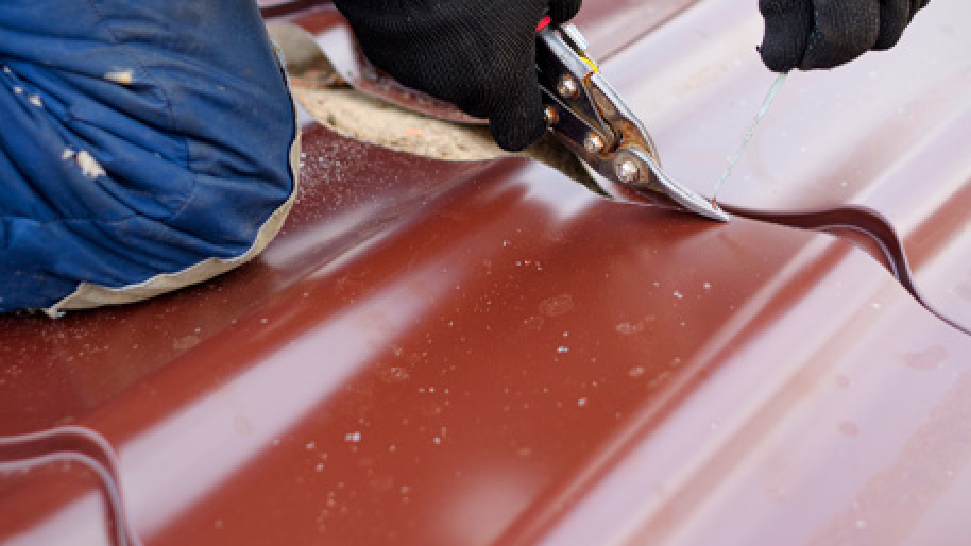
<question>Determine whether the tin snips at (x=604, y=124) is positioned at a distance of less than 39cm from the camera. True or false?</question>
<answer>false</answer>
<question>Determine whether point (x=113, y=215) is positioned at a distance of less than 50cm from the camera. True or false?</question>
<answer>false</answer>
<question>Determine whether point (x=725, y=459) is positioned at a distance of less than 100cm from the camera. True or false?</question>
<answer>true</answer>
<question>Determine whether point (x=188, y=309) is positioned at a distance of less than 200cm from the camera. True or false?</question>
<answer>true</answer>
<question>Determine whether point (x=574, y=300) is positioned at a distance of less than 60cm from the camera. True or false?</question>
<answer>false</answer>
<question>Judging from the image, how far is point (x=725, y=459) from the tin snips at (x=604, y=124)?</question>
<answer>My estimate is 21.3cm.</answer>
